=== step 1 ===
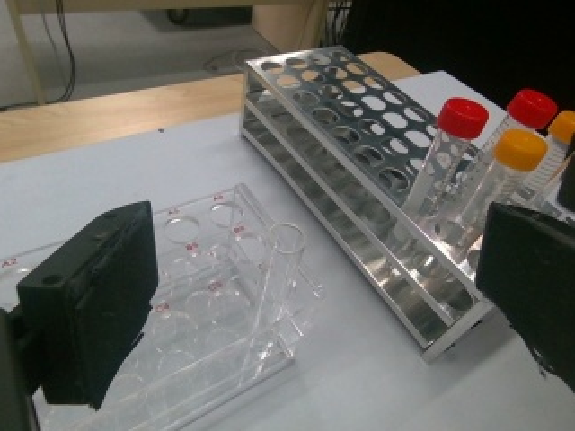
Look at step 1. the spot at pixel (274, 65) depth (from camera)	30.9 cm
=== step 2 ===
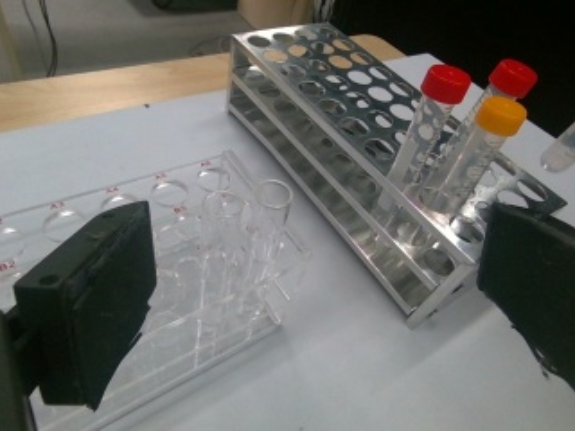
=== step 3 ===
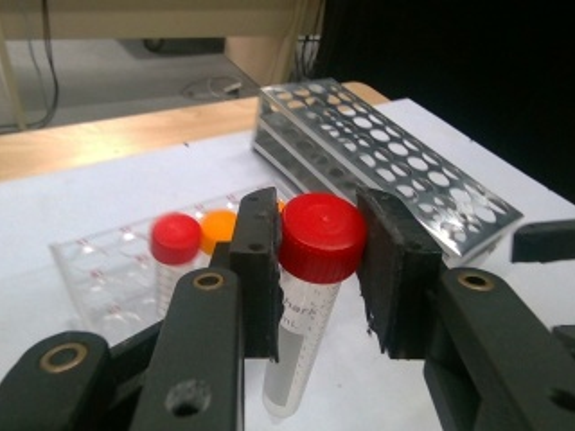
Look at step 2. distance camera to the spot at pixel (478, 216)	21.7 cm
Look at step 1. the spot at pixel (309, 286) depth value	17.5 cm
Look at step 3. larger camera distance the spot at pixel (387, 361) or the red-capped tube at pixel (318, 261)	The spot at pixel (387, 361)
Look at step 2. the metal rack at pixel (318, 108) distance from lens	25.9 cm
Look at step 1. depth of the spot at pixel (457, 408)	22.3 cm
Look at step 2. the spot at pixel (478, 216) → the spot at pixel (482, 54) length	98.7 cm
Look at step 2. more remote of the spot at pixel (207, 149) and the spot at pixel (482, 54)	The spot at pixel (482, 54)
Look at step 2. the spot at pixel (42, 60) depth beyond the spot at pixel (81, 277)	142.0 cm
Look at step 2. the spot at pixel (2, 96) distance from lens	34.3 cm
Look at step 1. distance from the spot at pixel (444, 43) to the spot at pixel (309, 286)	116.8 cm
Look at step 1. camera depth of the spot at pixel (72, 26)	185.5 cm
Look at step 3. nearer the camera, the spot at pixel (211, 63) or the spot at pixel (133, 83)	The spot at pixel (133, 83)
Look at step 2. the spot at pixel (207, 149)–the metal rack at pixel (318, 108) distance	10.6 cm
